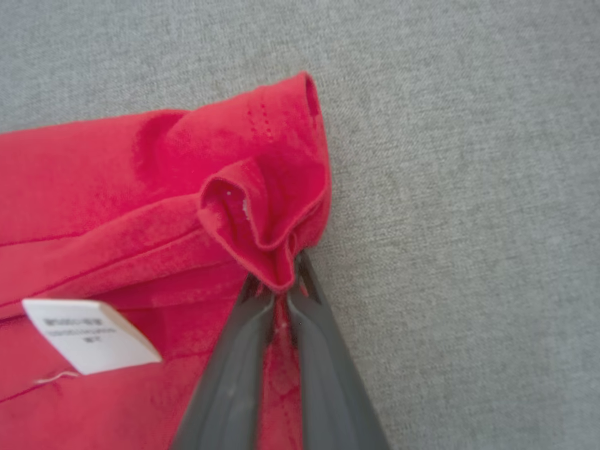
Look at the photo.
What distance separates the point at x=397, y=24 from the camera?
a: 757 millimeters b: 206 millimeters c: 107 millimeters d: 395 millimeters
c
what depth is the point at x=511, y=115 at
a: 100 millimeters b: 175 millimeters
a
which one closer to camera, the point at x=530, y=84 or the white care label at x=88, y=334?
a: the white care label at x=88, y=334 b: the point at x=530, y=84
a
